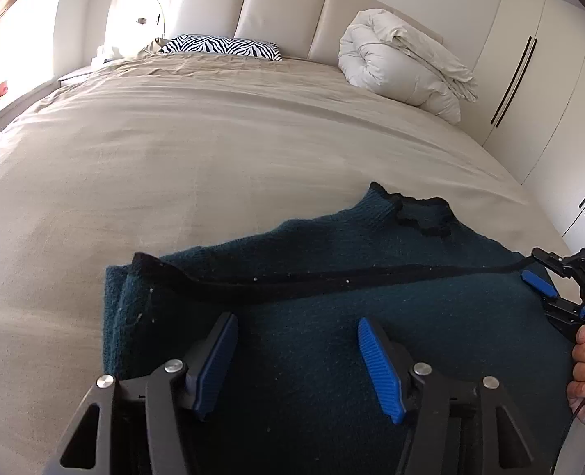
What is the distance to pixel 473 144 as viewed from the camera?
0.91 metres

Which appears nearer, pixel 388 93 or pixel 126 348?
pixel 126 348

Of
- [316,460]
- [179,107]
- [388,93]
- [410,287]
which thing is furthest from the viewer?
[388,93]

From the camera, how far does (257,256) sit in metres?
0.14

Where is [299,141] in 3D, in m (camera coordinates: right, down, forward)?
(0.008, -0.120, 0.296)

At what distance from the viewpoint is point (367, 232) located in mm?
180

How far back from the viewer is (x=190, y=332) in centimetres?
10.2

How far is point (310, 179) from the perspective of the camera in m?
0.23

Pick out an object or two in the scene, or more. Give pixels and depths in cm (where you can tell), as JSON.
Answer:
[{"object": "headboard", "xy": [280, 11]}, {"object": "zebra pillow", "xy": [223, 47], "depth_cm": 91.2}, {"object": "dark teal sweater", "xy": [338, 339], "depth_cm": 11.5}, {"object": "bed", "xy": [174, 155], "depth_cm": 21.1}]

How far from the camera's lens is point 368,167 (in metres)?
0.30

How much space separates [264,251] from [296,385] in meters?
0.08

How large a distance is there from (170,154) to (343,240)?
176 mm

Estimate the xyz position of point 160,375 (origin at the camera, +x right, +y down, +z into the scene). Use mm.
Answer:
(-42, 43, 63)

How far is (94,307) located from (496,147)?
2.35 m

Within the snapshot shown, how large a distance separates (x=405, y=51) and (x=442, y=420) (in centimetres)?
122.8

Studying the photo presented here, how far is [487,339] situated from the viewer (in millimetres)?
128

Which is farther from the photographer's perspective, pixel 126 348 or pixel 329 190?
pixel 329 190

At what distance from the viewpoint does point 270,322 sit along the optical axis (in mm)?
118
